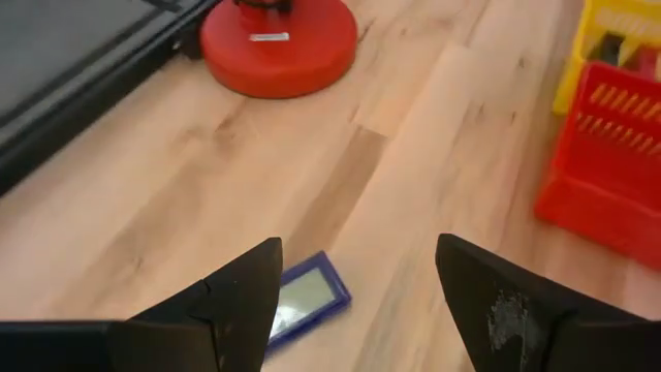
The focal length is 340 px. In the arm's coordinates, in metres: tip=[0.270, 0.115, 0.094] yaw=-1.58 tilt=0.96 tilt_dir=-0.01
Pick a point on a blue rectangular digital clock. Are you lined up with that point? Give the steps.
Blue rectangular digital clock: at (315, 296)
Going straight down, the gripper lands at: (351, 324)
Error right in the picture ≈ -0.021 m
Error up in the picture ≈ 0.012 m
Picture right, in the arm's axes = (cos(yaw), sin(yaw)) = (cos(-1.58), sin(-1.58)) = (-0.009, -1.000)
Picture up, in the arm's axes = (-sin(yaw), cos(yaw)) = (1.000, -0.009)
Move = error right × picture right + error up × picture up = -0.021 × (-0.009, -1.000) + 0.012 × (1.000, -0.009) = (0.012, 0.021) m
Target = tip + move = (0.270, 0.115) + (0.012, 0.021) = (0.282, 0.136) m
Distance to move = √(0.012² + 0.021²) = 0.024 m
Lined up (within 0.02 m)? 0.024 ≥ 0.02, so no
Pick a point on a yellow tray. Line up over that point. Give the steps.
Yellow tray: at (627, 19)
Going straight down, the gripper lands at: (351, 324)
Error right in the picture ≈ 0.244 m
Error up in the picture ≈ 0.237 m
Picture right, in the arm's axes = (cos(yaw), sin(yaw)) = (cos(-1.58), sin(-1.58)) = (-0.009, -1.000)
Picture up, in the arm's axes = (-sin(yaw), cos(yaw)) = (1.000, -0.009)
Move = error right × picture right + error up × picture up = 0.244 × (-0.009, -1.000) + 0.237 × (1.000, -0.009) = (0.235, -0.246) m
Target = tip + move = (0.270, 0.115) + (0.235, -0.246) = (0.505, -0.131) m
Distance to move = √(0.235² + (-0.246)²) = 0.340 m
Lined up before the move (within 0.02 m)? 0.340 ≥ 0.02, so no
